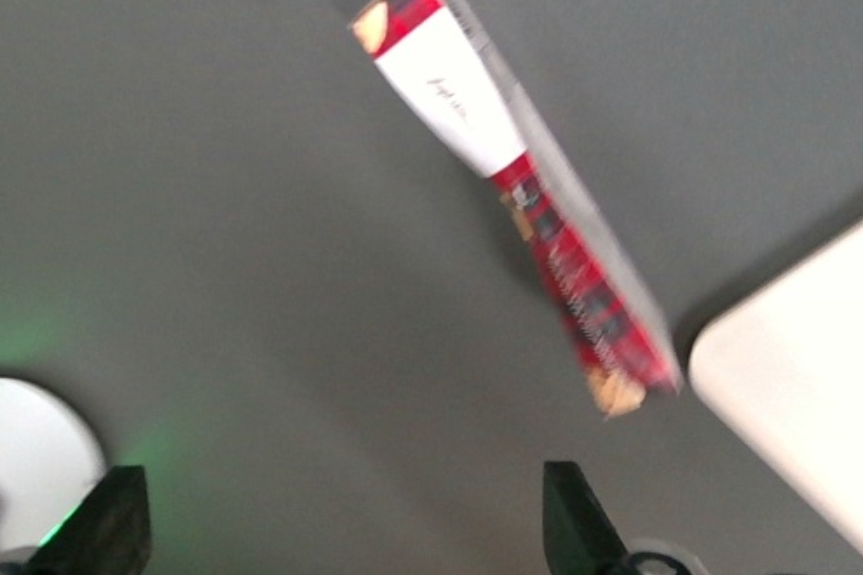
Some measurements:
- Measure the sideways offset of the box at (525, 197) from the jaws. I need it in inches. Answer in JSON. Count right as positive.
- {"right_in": 3.0}
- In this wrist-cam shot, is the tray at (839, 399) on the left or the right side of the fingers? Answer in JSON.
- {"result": "right"}
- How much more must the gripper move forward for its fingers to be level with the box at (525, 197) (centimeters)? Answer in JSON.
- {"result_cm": 16.7}
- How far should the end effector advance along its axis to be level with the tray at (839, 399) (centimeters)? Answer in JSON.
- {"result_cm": 22.5}
